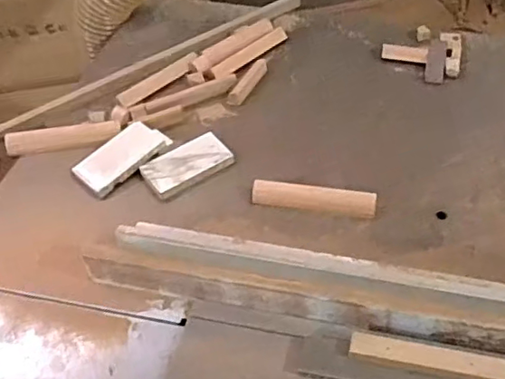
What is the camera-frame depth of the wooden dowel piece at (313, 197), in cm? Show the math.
Edges: (251, 192), (376, 206)
True size parallel to the image plane ≈ 18.1 cm
Size in pixels = √((376 - 251)² + (206 - 192)²) = 126 px
Focal length ≈ 570 px
Distance from the camera = focal length · true size / size in pixels = 570 · 18.1 / 126 = 81.9 cm
